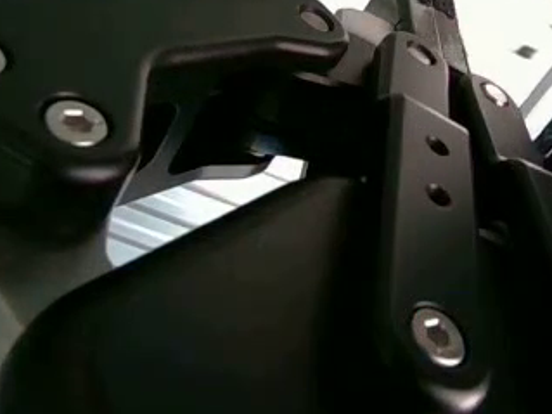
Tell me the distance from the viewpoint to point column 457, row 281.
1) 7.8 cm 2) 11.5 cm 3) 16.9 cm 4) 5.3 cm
1
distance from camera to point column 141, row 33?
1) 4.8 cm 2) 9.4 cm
2
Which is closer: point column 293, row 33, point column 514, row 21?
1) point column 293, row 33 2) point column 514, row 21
1
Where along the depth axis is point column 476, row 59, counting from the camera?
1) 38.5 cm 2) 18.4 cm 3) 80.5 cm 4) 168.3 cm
1
